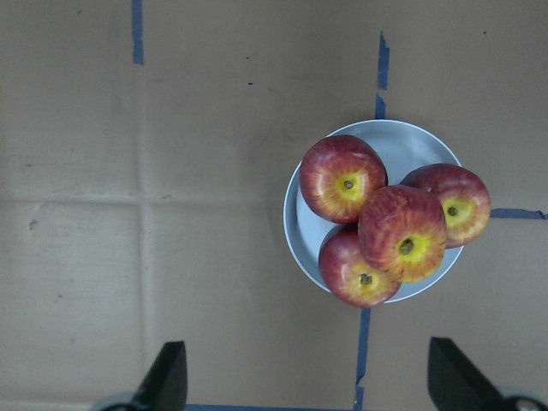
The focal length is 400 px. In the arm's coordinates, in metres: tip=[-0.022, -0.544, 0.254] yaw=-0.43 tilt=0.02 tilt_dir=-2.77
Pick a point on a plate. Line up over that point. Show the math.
Plate: pixel (406, 147)
Spot straight below the gripper: (292, 238)
Error right in the picture ≈ 0.111 m
Error up in the picture ≈ 0.087 m
Picture right, in the arm's axes = (cos(yaw), sin(yaw)) = (cos(-0.43), sin(-0.43)) = (0.909, -0.417)
Picture up, in the arm's axes = (-sin(yaw), cos(yaw)) = (0.417, 0.909)
Move = error right · picture right + error up · picture up = 0.111 · (0.909, -0.417) + 0.087 · (0.417, 0.909) = (0.137, 0.033) m
Goal = tip + move = (-0.022, -0.544) + (0.137, 0.033) = (0.115, -0.511) m
Distance to move = √(0.137² + 0.033²) = 0.141 m
Already lined up (within 0.02 m)? 0.141 ≥ 0.02, so no
